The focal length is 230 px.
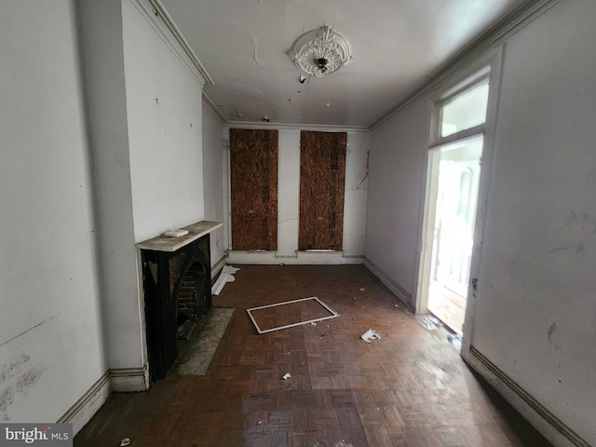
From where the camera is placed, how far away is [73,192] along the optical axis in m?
1.23

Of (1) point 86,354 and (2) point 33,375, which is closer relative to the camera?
(2) point 33,375

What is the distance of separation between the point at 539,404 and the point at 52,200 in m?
2.86

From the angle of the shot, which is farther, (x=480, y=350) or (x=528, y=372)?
(x=480, y=350)

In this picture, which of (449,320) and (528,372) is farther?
(449,320)

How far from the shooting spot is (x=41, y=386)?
3.57 ft

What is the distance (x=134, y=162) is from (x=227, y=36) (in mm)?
1213

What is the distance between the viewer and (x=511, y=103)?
154 centimetres

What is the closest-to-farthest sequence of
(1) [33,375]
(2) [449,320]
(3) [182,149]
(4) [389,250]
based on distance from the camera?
(1) [33,375] → (3) [182,149] → (2) [449,320] → (4) [389,250]

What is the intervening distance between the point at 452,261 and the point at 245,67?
3794 mm

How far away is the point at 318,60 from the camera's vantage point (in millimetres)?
1994

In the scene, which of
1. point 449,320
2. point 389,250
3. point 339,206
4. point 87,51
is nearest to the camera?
point 87,51

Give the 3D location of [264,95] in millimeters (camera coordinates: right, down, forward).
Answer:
(-424, -1595, 2871)

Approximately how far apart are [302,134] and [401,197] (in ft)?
7.16

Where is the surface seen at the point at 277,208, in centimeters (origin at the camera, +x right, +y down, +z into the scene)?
(-38, -29, 438)

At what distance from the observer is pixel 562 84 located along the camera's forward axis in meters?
1.26

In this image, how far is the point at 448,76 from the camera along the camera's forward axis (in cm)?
214

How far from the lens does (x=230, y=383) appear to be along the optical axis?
1.65m

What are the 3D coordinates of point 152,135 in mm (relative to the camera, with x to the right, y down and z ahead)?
(-1003, -606, 1586)

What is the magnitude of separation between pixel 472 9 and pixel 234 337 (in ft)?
10.1

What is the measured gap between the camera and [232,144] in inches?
164

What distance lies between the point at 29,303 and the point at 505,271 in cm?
268

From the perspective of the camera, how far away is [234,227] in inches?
172
